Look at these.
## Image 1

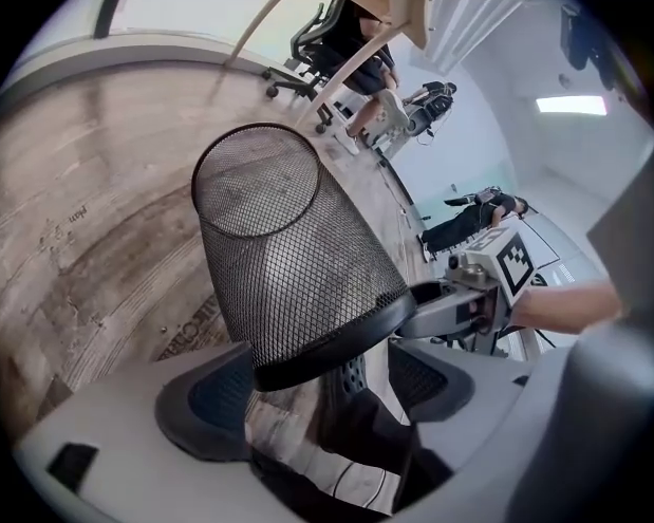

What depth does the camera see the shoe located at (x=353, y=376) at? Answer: It's roughly 0.310 m from the lens.
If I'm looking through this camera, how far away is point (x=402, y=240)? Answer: Approximately 1.367 m.
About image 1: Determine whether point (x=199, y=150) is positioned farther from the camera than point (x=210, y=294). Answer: yes
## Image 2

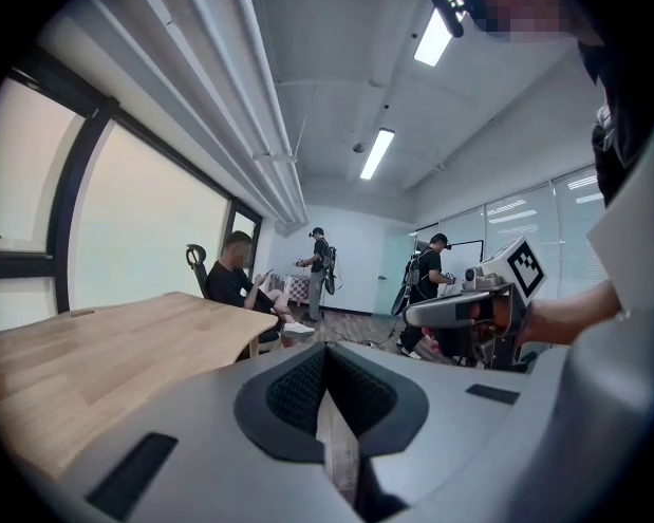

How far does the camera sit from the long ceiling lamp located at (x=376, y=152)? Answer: I'd estimate 2.004 m.
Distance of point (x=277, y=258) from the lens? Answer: Roughly 3.647 m.
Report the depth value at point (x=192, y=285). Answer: It's about 1.295 m away.
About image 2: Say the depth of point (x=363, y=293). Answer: Close to 3.720 m.
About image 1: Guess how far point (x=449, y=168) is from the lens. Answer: Close to 2.455 m.
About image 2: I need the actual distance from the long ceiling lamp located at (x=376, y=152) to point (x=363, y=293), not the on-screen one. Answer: Close to 2.905 m.
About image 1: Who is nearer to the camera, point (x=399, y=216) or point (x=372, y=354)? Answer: Point (x=372, y=354) is nearer.
